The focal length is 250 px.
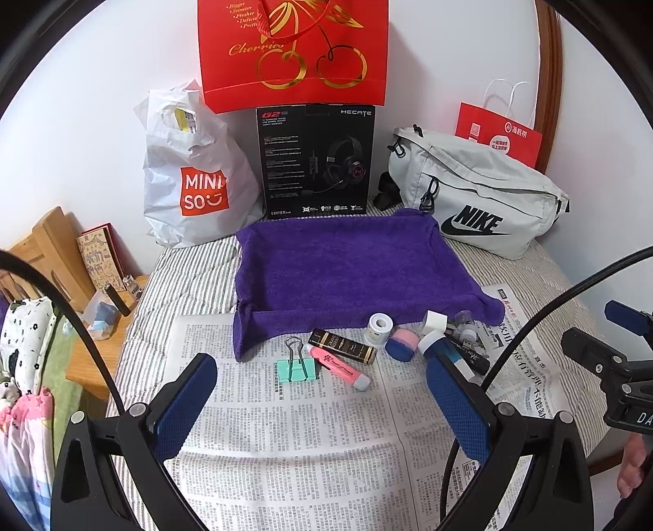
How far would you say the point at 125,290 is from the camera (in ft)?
1.850

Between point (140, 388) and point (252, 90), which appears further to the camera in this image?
point (252, 90)

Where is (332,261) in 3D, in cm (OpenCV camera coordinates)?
(1.7, -3.6, 40.1)

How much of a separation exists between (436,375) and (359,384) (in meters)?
0.172

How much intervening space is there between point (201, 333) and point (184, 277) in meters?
0.136

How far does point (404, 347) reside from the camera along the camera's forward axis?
272 mm

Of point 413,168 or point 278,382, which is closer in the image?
point 278,382

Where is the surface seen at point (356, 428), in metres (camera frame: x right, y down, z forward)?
(0.034, 0.147, 0.223)

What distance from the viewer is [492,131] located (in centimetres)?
37.4

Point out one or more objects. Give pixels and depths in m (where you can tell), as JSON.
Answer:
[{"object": "white Miniso bag", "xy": [196, 183], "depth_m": 0.347}, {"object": "black headset box", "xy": [315, 159], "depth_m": 0.420}, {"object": "purple cloth tray", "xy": [347, 262], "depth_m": 0.399}, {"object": "grey Nike pouch", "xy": [478, 191], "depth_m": 0.378}, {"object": "pink-and-blue sponge", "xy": [401, 345], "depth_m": 0.273}, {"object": "red cherry bag", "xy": [292, 48]}]

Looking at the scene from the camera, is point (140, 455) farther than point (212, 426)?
No

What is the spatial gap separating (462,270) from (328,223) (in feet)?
0.786

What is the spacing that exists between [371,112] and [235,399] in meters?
0.482

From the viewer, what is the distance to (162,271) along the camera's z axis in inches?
15.59

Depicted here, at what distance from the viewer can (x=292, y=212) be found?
49.6cm

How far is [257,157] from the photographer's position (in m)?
0.432

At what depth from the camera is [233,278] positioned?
1.253 feet

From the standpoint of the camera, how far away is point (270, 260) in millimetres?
400
